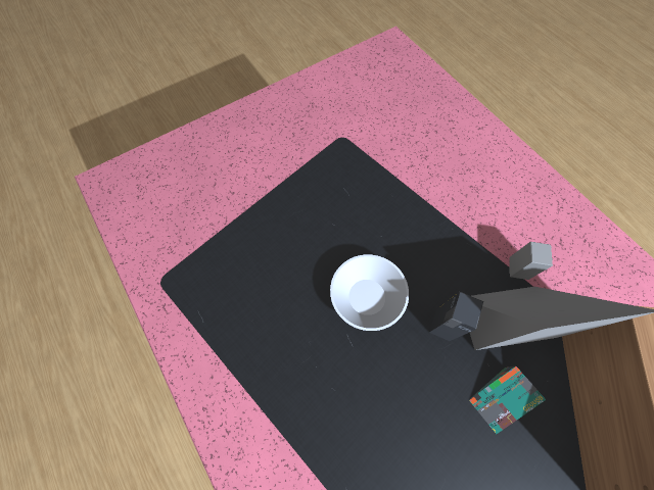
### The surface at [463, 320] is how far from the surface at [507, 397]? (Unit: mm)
115

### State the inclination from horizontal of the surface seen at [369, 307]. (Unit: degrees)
0

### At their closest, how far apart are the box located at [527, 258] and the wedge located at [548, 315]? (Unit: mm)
9

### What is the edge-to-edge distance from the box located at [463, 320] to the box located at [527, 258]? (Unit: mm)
91

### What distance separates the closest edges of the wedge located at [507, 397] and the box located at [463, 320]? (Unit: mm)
59

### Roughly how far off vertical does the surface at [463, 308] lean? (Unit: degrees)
90

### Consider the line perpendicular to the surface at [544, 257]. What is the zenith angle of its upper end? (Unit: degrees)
1

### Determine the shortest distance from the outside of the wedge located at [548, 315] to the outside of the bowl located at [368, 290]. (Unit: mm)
71

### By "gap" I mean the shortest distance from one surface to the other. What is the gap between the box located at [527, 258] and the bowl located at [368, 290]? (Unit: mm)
139

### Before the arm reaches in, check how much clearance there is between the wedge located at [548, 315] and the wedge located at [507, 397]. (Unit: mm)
23

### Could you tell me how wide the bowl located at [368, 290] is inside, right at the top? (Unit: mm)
86

